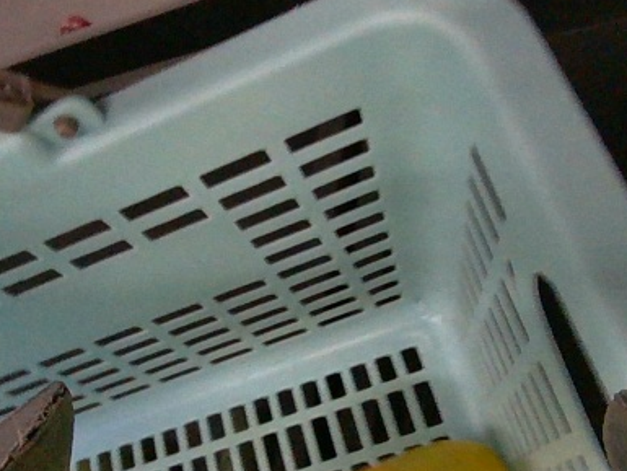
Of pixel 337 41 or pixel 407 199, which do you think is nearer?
pixel 337 41

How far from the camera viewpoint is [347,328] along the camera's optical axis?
32.6 centimetres

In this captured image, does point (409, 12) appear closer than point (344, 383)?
Yes

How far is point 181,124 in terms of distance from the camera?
178 millimetres

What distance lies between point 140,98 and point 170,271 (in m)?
0.079

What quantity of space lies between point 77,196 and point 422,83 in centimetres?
10.5

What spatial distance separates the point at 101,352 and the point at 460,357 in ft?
0.541

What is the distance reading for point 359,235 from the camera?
257mm

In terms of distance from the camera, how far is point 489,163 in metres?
0.173

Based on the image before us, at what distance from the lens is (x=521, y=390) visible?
224 mm

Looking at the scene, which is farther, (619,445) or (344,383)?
(344,383)

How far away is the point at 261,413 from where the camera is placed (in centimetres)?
33.5

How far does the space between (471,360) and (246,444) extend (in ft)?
0.403

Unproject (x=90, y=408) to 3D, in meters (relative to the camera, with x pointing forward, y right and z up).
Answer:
(0.330, -0.117, -0.090)

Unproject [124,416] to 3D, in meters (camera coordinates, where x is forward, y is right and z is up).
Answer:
(0.341, -0.102, -0.098)

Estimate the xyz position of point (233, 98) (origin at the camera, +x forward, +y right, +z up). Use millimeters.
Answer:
(176, -22, 37)

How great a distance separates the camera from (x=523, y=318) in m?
0.192

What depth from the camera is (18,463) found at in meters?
0.078

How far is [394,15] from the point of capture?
171 millimetres

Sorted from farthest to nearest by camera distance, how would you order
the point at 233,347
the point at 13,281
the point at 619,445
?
the point at 233,347
the point at 13,281
the point at 619,445

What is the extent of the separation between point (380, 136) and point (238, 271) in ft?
0.271

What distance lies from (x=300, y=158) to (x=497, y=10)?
7.1 cm

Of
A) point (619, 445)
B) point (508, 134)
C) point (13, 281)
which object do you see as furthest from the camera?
point (13, 281)
